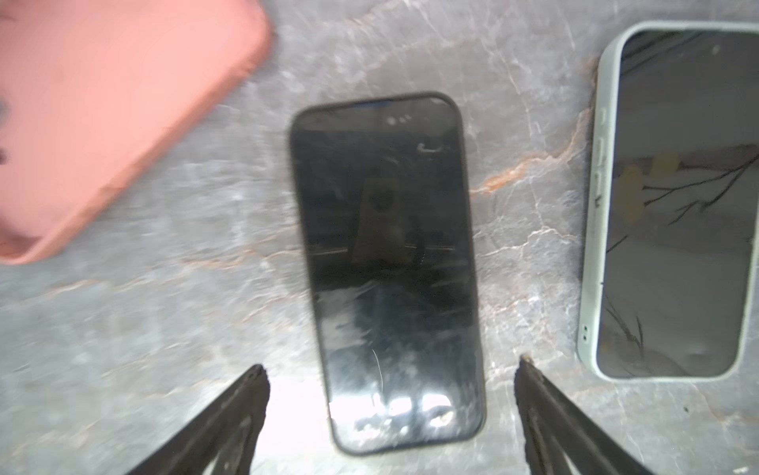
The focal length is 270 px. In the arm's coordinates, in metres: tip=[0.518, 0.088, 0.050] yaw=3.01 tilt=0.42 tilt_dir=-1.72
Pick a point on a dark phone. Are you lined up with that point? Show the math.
Dark phone: at (386, 267)
Where the gripper would land: (386, 342)
Error right in the image ~ 0.001 m
Error up in the image ~ 0.032 m
Image right, in the arm's axes = (cos(yaw), sin(yaw)) = (cos(3.01), sin(3.01)) = (-0.991, 0.131)
Image up, in the arm's axes = (-sin(yaw), cos(yaw)) = (-0.131, -0.991)
Move = error right * image right + error up * image up = 0.001 * (-0.991, 0.131) + 0.032 * (-0.131, -0.991) = (-0.005, -0.032) m
Target = tip + move = (0.518, 0.088) + (-0.005, -0.032) = (0.513, 0.056) m
Distance to move = sqrt((-0.005)**2 + (-0.032)**2) = 0.032 m
Lined up (within 0.02 m)? 0.032 >= 0.02, so no
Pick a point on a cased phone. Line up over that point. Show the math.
Cased phone: at (673, 206)
Where the gripper would land: (386, 342)
Error right in the image ~ 0.130 m
Error up in the image ~ 0.057 m
Image right, in the arm's axes = (cos(yaw), sin(yaw)) = (cos(3.01), sin(3.01)) = (-0.991, 0.131)
Image up, in the arm's axes = (-sin(yaw), cos(yaw)) = (-0.131, -0.991)
Move = error right * image right + error up * image up = 0.130 * (-0.991, 0.131) + 0.057 * (-0.131, -0.991) = (-0.136, -0.039) m
Target = tip + move = (0.518, 0.088) + (-0.136, -0.039) = (0.382, 0.049) m
Distance to move = sqrt((-0.136)**2 + (-0.039)**2) = 0.141 m
Lined up already (within 0.02 m)? 0.141 >= 0.02, so no
